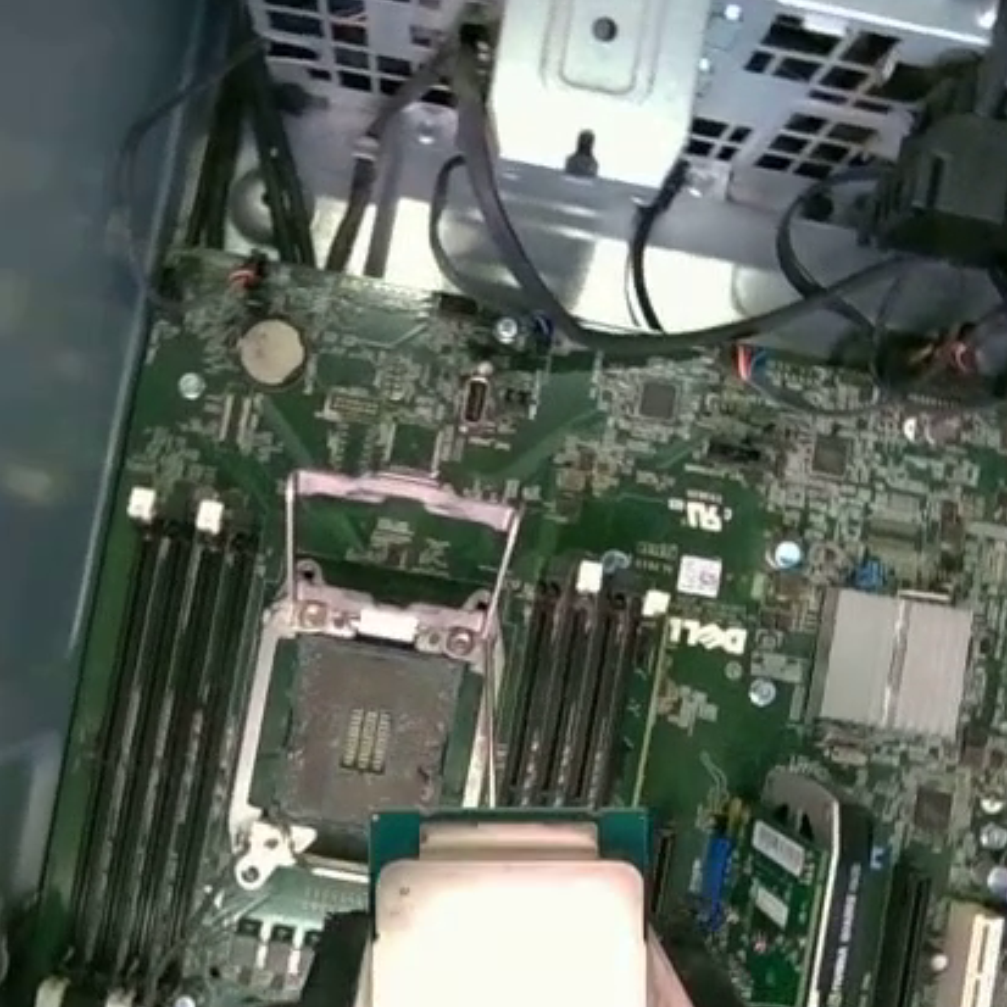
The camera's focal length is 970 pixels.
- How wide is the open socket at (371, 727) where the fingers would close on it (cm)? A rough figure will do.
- It measures about 7 cm.
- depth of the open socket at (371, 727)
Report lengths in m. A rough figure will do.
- It's 0.30 m away.
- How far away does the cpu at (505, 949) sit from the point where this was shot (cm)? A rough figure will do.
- It's 15 cm away.
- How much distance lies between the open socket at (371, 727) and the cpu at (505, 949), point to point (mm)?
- Just about 154 mm.
